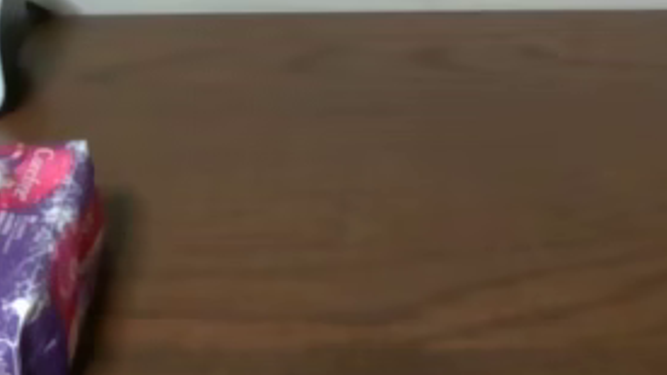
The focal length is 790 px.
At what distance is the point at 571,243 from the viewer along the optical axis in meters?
0.38

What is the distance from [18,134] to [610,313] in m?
0.34

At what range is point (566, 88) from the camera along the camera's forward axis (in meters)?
0.51

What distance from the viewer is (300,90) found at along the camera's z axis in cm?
50.1

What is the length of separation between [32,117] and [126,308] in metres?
0.19

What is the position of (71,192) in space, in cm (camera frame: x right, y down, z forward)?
(-10.6, 0.2, 31.4)

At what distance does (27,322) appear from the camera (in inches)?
10.23

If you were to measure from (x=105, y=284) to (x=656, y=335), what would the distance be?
9.31 inches

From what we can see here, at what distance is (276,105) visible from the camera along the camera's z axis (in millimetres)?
486

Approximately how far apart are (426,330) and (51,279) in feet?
0.49

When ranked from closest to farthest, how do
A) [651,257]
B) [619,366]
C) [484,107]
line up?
1. [619,366]
2. [651,257]
3. [484,107]

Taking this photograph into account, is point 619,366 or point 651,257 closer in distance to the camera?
point 619,366

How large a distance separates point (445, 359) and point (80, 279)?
5.79 inches

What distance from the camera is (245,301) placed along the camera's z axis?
1.129 ft

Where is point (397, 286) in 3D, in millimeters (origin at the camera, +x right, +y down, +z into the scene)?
(28, 43, 353)

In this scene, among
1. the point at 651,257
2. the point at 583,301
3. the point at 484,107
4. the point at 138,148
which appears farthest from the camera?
the point at 484,107

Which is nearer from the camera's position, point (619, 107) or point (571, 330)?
point (571, 330)

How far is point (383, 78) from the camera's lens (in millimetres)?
518

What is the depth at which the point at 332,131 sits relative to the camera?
462mm

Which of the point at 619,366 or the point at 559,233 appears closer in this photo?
the point at 619,366

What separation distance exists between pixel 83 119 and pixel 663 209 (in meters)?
0.33

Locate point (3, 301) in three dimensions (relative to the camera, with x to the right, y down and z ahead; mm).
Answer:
(-111, 38, 263)

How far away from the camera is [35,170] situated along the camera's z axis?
0.32m
